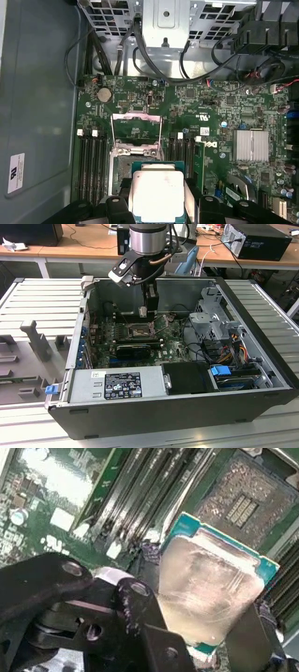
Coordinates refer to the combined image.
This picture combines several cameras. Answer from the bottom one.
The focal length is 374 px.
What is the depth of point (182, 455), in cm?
21.8
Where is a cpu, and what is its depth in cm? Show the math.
Position in the image: (207, 586)
Edge pixels: (159, 560), (241, 613)
Apparent span = √((241 − 159)² + (613 − 560)²) = 98 px
Actual span ≈ 4.0 cm
Depth = focal length × actual span / apparent span = 374 × 4.0 / 98 = 15.3 cm
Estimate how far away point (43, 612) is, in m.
0.10
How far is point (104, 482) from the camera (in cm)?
20.6
